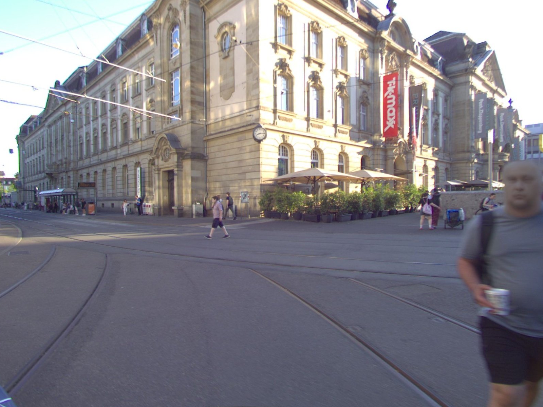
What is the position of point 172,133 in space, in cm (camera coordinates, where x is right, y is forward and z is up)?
(-833, 2790, 574)

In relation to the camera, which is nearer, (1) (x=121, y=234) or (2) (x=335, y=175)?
(1) (x=121, y=234)

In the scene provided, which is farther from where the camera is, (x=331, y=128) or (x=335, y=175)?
(x=331, y=128)

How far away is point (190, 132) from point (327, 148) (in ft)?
37.0

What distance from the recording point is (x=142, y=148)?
109 feet

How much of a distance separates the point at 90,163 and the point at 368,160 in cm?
3570

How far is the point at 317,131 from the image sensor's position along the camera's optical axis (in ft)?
89.3

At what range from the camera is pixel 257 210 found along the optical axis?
23.0 m

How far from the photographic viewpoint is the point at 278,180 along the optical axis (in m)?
24.2

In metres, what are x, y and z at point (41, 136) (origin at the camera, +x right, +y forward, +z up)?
(-48.30, 67.54, 13.75)

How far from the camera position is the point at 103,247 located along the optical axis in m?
10.7

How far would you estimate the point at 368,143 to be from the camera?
1297 inches

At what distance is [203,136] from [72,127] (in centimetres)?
3436

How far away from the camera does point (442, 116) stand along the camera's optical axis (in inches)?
1892

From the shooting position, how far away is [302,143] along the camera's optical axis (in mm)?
26288

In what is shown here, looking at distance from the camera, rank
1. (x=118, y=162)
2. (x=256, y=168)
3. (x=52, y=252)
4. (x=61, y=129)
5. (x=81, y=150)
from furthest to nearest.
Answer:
(x=61, y=129), (x=81, y=150), (x=118, y=162), (x=256, y=168), (x=52, y=252)

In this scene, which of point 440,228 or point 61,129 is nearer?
point 440,228

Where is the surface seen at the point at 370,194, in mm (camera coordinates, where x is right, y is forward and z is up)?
(5989, 21177, 509)

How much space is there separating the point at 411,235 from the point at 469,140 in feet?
142

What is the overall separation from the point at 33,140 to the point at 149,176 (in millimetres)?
59280

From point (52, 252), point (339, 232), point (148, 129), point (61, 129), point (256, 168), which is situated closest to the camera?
point (52, 252)

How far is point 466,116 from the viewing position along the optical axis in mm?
48937

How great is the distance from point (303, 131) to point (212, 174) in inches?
310
